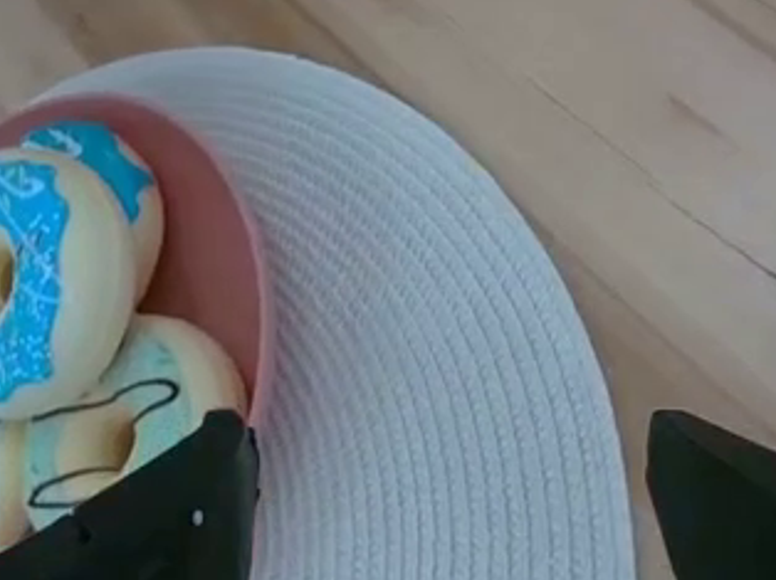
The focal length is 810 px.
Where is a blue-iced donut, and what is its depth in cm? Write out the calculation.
Position in the image: (21, 277)
Edges: (18, 151), (18, 418)
Apparent span = 418 − 151 = 267 px
Actual span ≈ 7.9 cm
Distance = focal length × actual span / apparent span = 810 × 7.9 / 267 = 24.0 cm
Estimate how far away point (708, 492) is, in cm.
9.0
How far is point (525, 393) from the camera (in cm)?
22.9
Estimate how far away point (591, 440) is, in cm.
21.8
